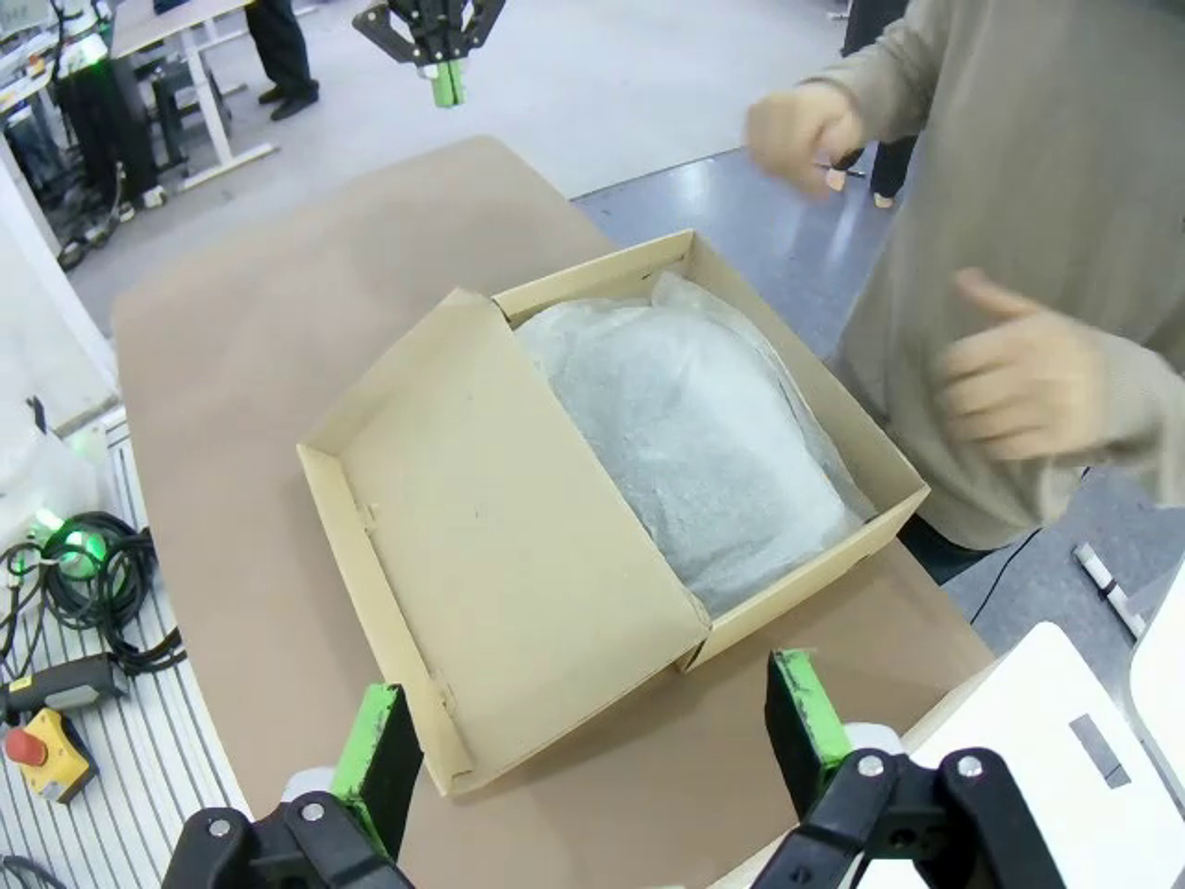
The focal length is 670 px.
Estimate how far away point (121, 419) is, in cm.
79.8
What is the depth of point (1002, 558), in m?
1.48
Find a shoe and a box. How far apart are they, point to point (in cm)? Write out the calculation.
Shoe: at (293, 102), depth ≈ 269.0 cm
Box: at (515, 593), depth ≈ 47.9 cm
Difference across the image ≈ 227.0 cm
Depth difference = 269.0 − 47.9 = 221.1 cm
Distance = √(difference across the image² + depth difference²) = √(227.0² + 221.1²) = 316.9 cm
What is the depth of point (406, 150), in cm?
248.8
